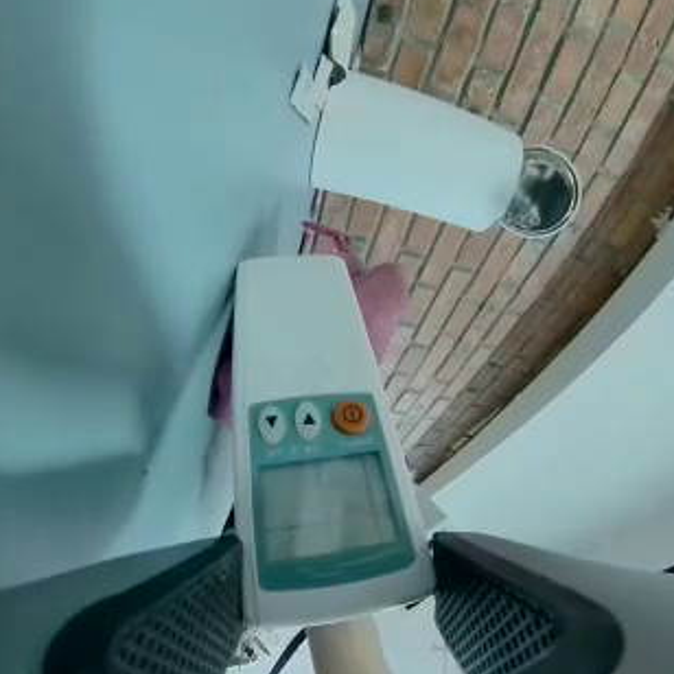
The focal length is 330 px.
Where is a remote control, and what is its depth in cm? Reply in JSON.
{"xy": [318, 462], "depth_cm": 10.0}
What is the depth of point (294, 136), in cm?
21.5
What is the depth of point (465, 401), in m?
0.985
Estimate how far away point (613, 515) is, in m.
1.316
